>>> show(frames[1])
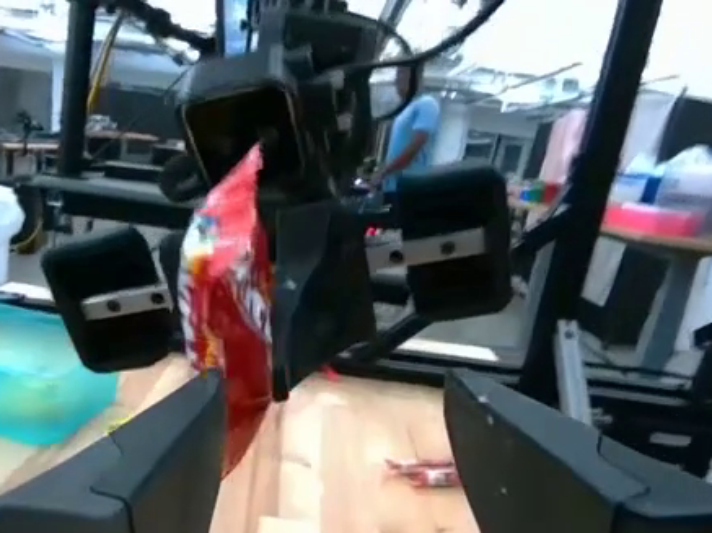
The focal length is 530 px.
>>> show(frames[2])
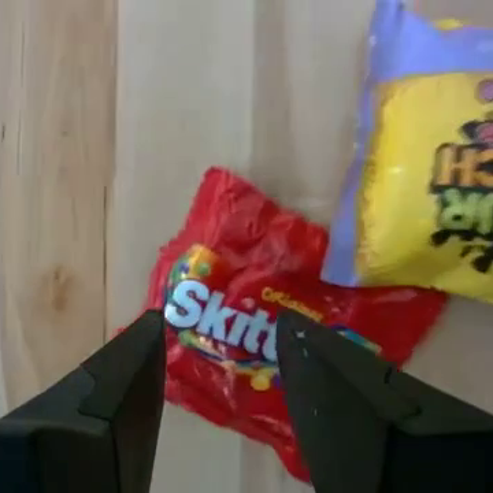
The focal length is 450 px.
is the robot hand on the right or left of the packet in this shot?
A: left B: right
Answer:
A
